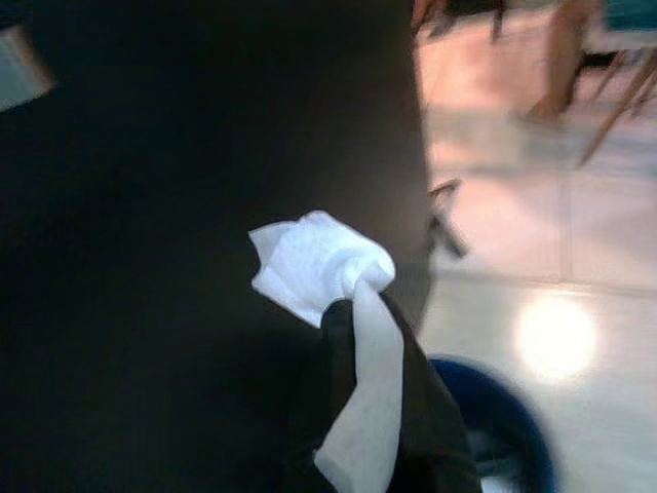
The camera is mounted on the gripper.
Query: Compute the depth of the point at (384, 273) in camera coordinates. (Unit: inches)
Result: 4 in.
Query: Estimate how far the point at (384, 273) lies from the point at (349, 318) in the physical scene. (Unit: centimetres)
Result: 3 cm.
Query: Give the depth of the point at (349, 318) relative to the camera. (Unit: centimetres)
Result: 8 cm.
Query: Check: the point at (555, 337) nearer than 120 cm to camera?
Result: Yes.
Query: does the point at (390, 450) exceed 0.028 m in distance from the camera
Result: Yes.
